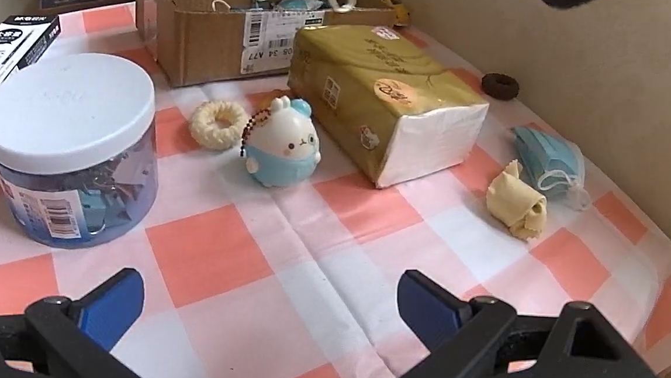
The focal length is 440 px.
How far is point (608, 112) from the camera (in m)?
0.343
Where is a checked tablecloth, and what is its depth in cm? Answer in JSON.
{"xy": [218, 247], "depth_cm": 23.7}
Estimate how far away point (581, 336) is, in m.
0.071
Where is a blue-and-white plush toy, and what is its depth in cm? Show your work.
Pixel: (283, 150)
Edge pixels: (269, 104), (291, 185)
Size in pixels = √((291 − 269)² + (185 − 104)²) = 84 px
Real size ≈ 5.1 cm
Distance = focal length × real size ÷ size in pixels = 440 × 5.1 ÷ 84 = 26.7 cm
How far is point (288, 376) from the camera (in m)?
0.183
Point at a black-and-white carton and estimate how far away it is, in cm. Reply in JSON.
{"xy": [2, 59], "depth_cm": 33.1}
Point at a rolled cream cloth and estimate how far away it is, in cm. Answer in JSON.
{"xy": [519, 209], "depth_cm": 26.2}
